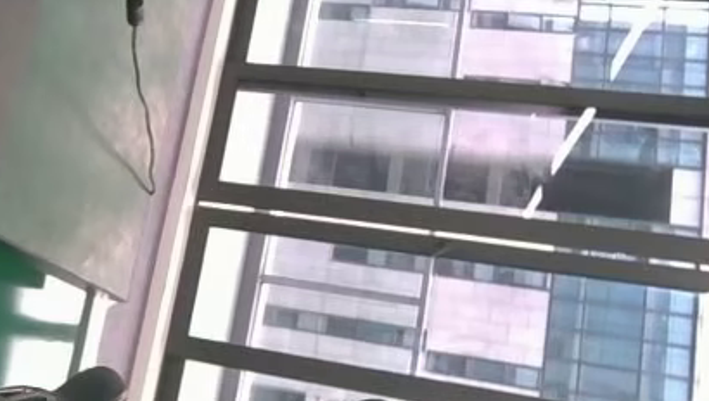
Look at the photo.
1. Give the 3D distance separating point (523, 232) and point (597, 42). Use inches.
30.8 inches
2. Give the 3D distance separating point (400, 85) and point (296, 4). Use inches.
24.4 inches
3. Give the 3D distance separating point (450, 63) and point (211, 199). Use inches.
42.5 inches
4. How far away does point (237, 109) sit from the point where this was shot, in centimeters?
311.9 centimeters
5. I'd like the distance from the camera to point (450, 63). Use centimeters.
306.3 centimeters
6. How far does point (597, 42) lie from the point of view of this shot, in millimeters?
2997 millimeters
